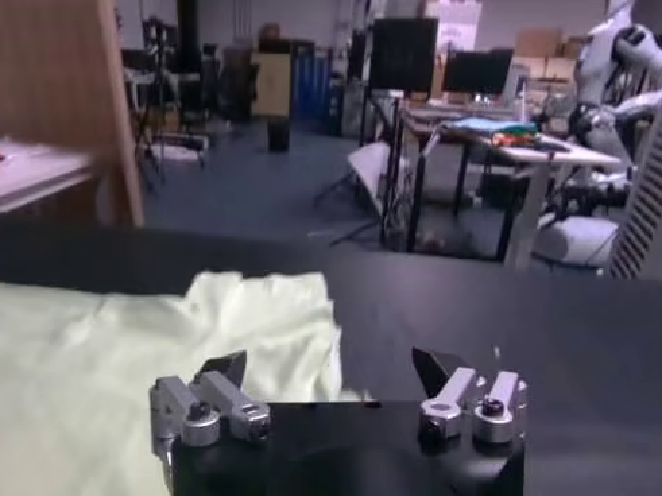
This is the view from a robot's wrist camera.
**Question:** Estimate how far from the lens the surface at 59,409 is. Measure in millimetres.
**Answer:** 329 mm

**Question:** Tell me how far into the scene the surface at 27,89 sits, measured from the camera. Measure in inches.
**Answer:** 54.9 in

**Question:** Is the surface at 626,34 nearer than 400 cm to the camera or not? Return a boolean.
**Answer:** true

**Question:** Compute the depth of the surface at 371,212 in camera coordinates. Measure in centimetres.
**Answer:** 340.1 cm

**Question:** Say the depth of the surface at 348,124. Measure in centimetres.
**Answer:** 633.5 cm

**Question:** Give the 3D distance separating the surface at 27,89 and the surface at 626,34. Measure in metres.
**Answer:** 2.625 m

